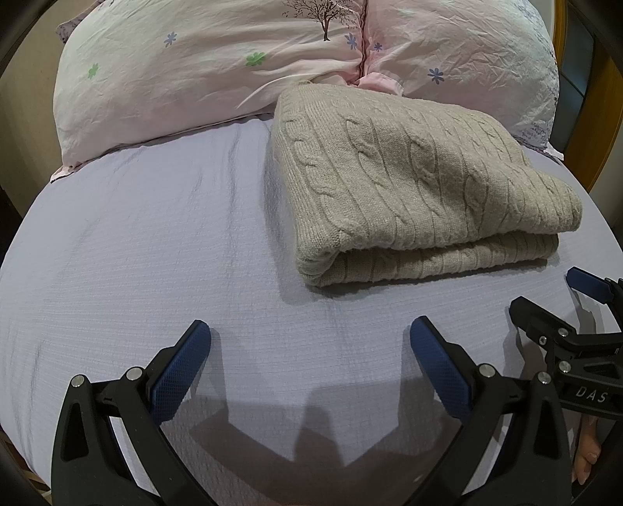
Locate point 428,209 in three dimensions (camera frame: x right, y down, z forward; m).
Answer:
(0.061, -0.024, 0.113)

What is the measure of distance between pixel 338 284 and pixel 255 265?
4.8 centimetres

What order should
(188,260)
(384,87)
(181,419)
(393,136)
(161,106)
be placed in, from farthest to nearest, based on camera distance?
(384,87), (161,106), (188,260), (393,136), (181,419)

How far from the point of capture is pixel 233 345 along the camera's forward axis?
0.109 m

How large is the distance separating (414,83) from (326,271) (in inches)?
12.49

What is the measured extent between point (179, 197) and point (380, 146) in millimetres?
155

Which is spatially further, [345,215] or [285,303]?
[285,303]

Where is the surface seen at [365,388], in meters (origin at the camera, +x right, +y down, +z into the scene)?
(0.025, 0.061, 0.097)

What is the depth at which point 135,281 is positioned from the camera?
126mm

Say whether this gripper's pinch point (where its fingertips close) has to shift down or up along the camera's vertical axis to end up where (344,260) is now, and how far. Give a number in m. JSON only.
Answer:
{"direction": "up", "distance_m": 0.032}

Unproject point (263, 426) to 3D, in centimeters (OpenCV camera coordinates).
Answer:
(-2.2, 7.6, 8.7)

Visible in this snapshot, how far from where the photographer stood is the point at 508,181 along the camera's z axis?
0.347 feet

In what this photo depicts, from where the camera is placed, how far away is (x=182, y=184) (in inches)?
7.16

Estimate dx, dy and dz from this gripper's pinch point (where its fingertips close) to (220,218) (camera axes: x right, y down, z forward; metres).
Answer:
(-0.063, -0.061, 0.027)

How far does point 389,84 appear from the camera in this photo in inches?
10.09

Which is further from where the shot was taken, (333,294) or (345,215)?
(333,294)

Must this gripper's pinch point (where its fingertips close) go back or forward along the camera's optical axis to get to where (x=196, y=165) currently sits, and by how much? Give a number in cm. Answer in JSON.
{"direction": "forward", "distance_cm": 6.7}

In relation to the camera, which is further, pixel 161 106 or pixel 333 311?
pixel 161 106

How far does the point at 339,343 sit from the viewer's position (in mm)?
111

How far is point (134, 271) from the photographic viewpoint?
0.129m

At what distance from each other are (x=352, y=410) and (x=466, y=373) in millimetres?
54

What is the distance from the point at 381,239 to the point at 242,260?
0.080 meters

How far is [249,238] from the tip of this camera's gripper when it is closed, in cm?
6.2

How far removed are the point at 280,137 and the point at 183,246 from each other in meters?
0.092

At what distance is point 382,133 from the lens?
11.0 cm

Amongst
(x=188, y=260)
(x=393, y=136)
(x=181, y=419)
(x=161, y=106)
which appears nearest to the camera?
(x=181, y=419)

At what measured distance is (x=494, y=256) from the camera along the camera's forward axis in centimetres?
12.8
